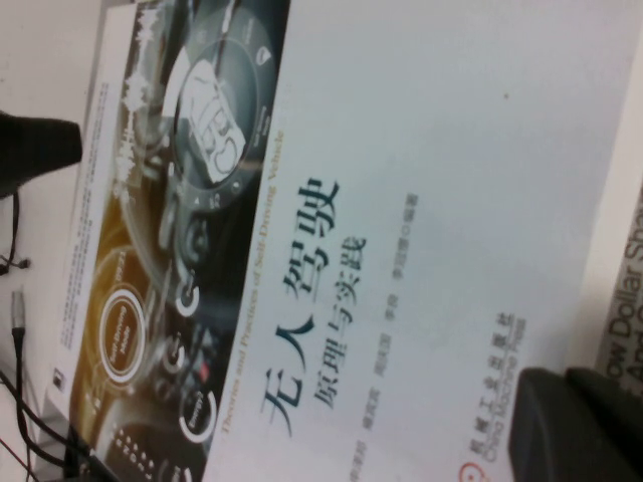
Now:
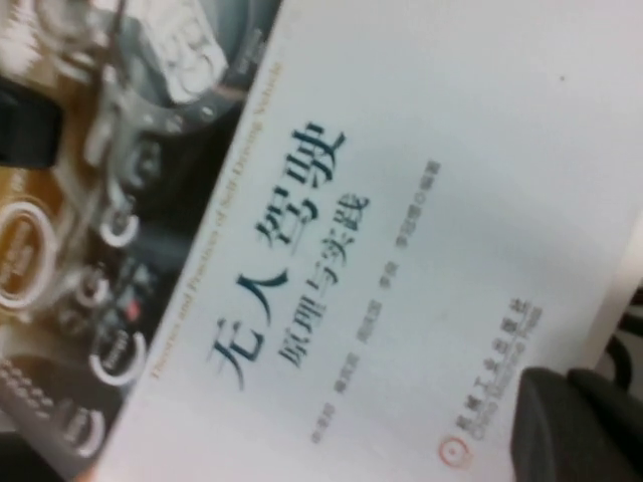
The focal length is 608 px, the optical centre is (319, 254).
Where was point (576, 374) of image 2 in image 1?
on the gripper
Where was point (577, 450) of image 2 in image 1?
on the gripper
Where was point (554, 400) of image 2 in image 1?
on the gripper
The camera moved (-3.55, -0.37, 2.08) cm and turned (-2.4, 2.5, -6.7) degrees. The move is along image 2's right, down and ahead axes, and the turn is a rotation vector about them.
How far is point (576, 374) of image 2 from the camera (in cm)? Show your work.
Match in image 1: it moves with the camera, so can't triangulate
Depth ~ 11.3 cm
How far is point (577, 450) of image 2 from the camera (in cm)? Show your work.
Match in image 1: it moves with the camera, so can't triangulate
Depth ~ 8.7 cm
